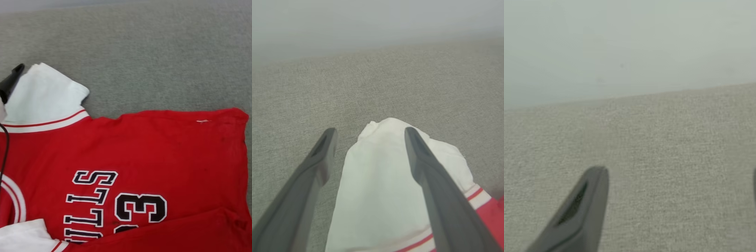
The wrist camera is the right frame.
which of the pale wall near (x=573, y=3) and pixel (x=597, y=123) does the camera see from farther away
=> pale wall near (x=573, y=3)
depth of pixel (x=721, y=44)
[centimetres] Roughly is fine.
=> 53
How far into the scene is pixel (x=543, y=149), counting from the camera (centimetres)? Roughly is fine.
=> 35
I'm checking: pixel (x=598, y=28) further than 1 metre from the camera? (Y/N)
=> N.
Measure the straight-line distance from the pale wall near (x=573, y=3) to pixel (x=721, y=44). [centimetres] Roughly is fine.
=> 21
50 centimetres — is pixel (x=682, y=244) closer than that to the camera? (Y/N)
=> Y.
